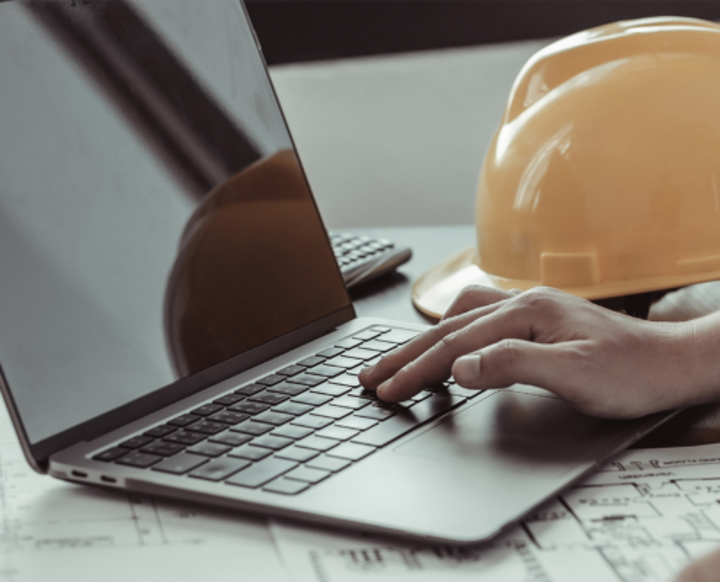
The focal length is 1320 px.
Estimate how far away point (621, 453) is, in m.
0.651
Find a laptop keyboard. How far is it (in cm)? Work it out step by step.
Position in the image: (288, 422)
Opposite edges: (96, 460), (477, 393)
Apparent size = √((477 − 96)² + (460 − 393)²) = 387 px
Physical size ≈ 19.4 cm
Depth = focal length × physical size ÷ apparent size = 1320 × 19.4 ÷ 387 = 66.2 cm
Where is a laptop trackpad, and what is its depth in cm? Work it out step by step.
Position in the image: (518, 434)
Opposite edges: (396, 448), (634, 428)
Apparent size = √((634 − 396)² + (448 − 428)²) = 239 px
Physical size ≈ 11.7 cm
Depth = focal length × physical size ÷ apparent size = 1320 × 11.7 ÷ 239 = 64.6 cm
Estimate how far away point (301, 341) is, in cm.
79.5
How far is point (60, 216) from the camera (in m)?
0.679
